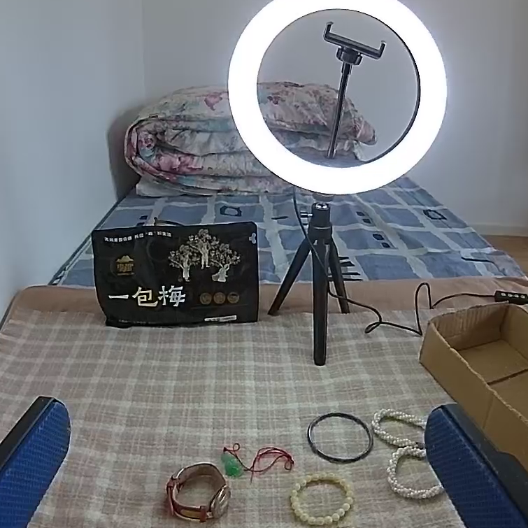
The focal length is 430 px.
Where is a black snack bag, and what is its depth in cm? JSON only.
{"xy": [177, 276], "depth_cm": 60.2}
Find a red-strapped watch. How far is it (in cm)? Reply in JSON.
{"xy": [198, 491], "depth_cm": 37.1}
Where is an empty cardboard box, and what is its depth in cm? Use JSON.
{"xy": [521, 381], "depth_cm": 47.4}
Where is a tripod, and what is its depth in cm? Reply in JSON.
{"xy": [320, 283], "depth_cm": 55.3}
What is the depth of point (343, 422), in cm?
45.1
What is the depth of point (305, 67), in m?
1.547
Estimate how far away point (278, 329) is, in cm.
62.0
